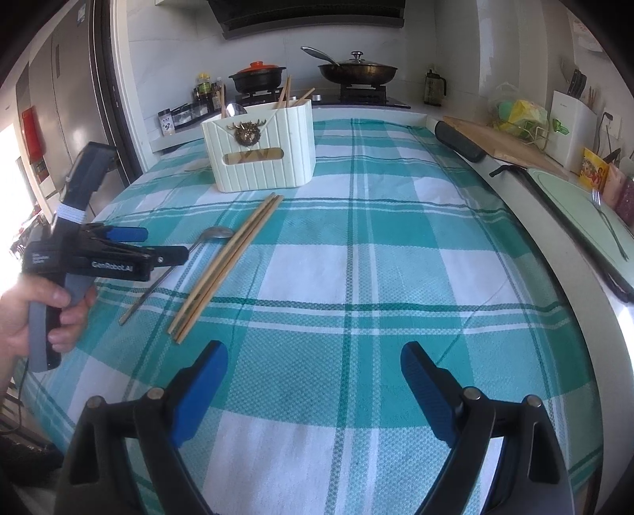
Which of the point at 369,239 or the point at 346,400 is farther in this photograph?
the point at 369,239

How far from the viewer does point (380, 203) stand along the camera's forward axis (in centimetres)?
30.3

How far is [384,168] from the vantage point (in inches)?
14.95

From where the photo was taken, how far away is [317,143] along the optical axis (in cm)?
50.8

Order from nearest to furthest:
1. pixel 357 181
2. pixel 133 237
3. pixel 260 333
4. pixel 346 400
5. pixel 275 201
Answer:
pixel 346 400 → pixel 260 333 → pixel 133 237 → pixel 275 201 → pixel 357 181

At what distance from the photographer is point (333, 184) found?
34.8cm

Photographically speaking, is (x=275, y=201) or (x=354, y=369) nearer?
(x=354, y=369)

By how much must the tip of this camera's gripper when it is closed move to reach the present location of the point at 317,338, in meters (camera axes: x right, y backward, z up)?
(0.002, -0.049, -0.012)

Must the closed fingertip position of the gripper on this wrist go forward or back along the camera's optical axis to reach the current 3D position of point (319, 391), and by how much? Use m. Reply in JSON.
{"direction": "forward", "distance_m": 0.020}

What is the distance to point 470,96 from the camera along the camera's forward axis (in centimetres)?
57.6

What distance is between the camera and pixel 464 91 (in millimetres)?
610

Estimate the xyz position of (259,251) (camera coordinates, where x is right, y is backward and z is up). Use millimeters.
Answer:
(-57, -254, 24)

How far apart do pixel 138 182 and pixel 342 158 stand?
1.806 feet

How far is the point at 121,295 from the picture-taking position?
8.80 inches

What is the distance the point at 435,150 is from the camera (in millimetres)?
472

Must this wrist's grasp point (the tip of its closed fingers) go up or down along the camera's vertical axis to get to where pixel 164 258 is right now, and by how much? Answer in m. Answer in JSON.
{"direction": "up", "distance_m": 0.050}

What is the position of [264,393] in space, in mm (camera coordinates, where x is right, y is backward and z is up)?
(-33, -150, -81)

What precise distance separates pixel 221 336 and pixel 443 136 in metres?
0.629

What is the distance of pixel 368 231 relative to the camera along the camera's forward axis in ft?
0.863

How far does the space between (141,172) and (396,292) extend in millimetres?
1039

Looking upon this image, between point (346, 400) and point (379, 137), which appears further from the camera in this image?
point (379, 137)

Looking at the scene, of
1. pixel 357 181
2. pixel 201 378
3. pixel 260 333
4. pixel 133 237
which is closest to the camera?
pixel 201 378

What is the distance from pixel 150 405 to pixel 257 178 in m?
0.343

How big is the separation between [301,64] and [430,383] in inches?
55.02

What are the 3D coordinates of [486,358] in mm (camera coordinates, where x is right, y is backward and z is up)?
(135, -147, -66)

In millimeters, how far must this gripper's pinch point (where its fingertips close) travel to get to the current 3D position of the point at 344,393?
50

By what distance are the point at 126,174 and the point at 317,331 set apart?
1.081 meters
